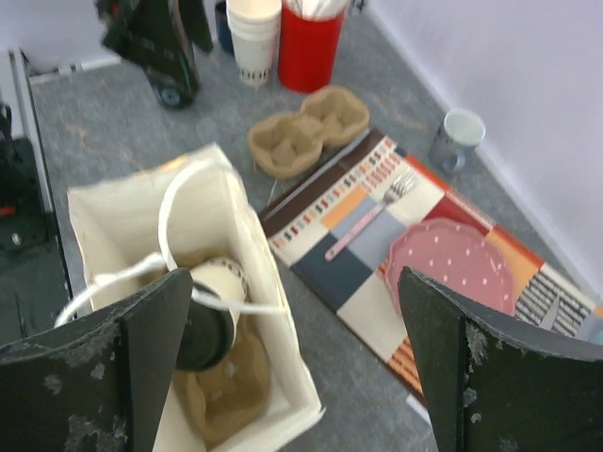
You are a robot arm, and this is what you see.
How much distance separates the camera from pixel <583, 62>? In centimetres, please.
The depth is 50.4 centimetres.
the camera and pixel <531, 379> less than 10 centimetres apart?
Yep
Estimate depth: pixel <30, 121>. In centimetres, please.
Around 60.7 centimetres.
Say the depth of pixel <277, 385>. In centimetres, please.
About 46.1 centimetres from the camera.
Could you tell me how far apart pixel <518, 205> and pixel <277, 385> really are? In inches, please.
Best guess: 19.9 inches.
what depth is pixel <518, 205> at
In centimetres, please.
Around 63.8 centimetres.
